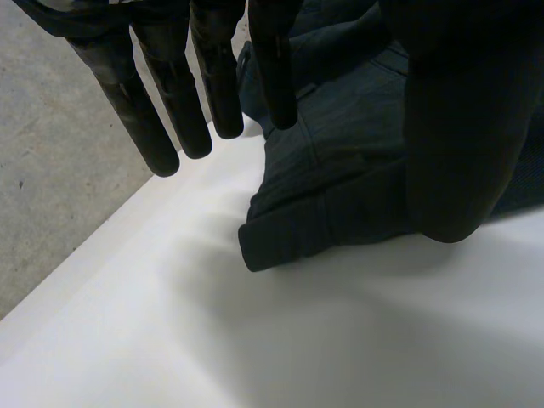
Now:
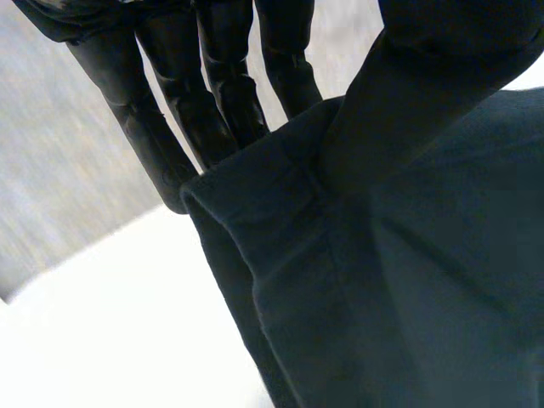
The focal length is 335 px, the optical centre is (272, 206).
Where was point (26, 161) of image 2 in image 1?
out of view
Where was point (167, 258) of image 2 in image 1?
[91, 324]
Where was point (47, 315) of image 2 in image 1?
out of view
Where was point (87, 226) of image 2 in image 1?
out of view
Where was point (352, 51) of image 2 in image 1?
out of view
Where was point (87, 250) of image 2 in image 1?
out of view
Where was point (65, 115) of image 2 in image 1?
out of view
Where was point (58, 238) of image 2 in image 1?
out of view
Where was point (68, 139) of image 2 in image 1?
out of view
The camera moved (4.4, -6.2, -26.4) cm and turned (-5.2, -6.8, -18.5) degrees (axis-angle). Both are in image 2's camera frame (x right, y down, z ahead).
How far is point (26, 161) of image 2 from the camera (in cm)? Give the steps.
In image 1: out of view, so can't triangulate
Estimated depth ≈ 59.7 cm
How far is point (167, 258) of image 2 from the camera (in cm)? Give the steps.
In image 1: (91, 324)
Lens distortion: small
With the camera's turn undone = (91, 324) rotated by (5.2, 6.8, 18.5) degrees = (121, 234)
Disparity in x = 121 − 167 = -46 px
Pixels from centre = 121 − 272 = -151 px
Depth = (focal length × move right − pixels from centre × move ahead) ÷ disparity = (335 × 4.4 − (-151) × (-26.4)) ÷ (-46) = (1474 − 3986.4) ÷ (-46) = -2512.4 ÷ (-46) = 54.6 cm
